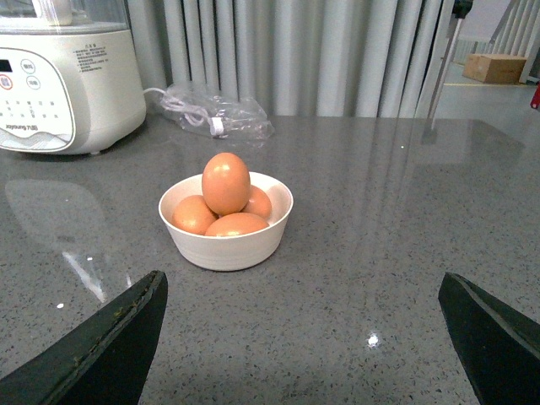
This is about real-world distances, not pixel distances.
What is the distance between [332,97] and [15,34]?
0.523 meters

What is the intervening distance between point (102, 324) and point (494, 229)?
1.266 ft

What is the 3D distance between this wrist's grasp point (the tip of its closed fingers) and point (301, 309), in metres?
0.164

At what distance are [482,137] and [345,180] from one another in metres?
0.323

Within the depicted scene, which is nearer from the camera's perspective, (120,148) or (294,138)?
(120,148)

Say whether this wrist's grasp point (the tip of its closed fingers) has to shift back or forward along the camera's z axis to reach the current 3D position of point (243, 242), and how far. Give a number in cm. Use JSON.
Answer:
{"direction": "forward", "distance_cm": 15.9}

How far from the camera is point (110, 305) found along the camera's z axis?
0.081m

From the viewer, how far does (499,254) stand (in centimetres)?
31.4

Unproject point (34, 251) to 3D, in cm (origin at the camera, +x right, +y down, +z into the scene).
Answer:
(-22.1, 4.2, 31.1)

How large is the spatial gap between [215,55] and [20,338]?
58.1 cm

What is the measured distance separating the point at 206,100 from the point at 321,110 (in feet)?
0.816

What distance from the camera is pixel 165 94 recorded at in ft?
2.179

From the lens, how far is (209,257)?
0.271 meters

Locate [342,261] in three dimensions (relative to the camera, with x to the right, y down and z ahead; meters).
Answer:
(0.064, 0.049, 0.303)

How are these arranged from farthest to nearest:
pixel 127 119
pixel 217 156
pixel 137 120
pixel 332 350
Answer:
pixel 137 120, pixel 127 119, pixel 217 156, pixel 332 350

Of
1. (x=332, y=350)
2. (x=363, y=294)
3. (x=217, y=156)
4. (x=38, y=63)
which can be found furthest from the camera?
(x=38, y=63)

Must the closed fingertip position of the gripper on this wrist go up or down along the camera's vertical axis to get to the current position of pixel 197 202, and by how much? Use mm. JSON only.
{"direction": "up", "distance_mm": 26}

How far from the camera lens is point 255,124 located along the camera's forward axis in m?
0.583

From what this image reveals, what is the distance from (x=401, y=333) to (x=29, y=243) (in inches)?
13.40

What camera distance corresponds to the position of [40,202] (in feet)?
1.268

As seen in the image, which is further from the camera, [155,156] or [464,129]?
[464,129]

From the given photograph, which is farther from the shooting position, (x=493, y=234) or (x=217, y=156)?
(x=493, y=234)

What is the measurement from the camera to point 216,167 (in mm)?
287

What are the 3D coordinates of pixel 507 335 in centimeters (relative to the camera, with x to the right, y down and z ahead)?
(5.3, 2.9, 7.5)

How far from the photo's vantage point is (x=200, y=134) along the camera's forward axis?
59.6 cm

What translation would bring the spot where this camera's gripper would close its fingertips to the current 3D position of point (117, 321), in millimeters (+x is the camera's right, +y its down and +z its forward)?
(-42, 3, -26)

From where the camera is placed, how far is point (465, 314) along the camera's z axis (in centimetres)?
8.9
